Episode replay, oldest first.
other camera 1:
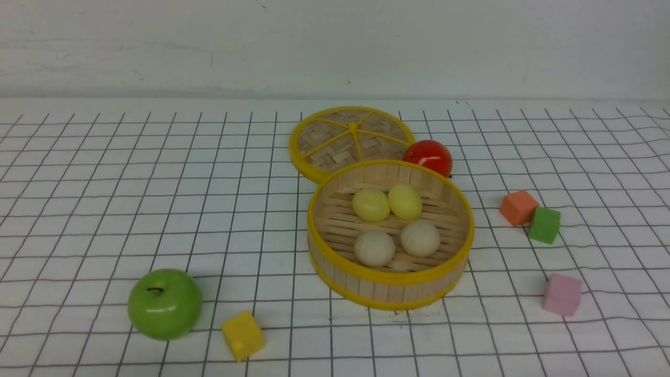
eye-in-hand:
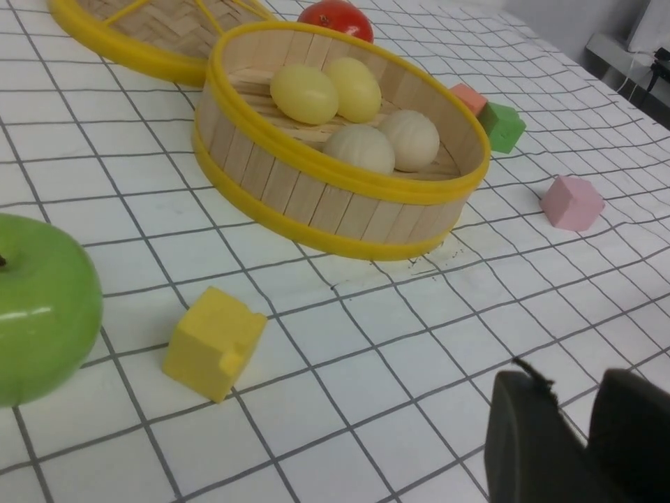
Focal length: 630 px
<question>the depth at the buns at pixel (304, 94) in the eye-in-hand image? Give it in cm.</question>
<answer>45.9 cm.</answer>
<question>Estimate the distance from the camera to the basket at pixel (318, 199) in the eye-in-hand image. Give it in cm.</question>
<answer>40.1 cm.</answer>
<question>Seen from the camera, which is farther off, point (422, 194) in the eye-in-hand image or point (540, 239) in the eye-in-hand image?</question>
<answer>Point (540, 239) in the eye-in-hand image.</answer>
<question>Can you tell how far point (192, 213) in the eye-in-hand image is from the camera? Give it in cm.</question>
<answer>40.6 cm.</answer>
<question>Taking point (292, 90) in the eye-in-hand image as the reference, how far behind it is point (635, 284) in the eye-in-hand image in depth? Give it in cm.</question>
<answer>7.8 cm.</answer>
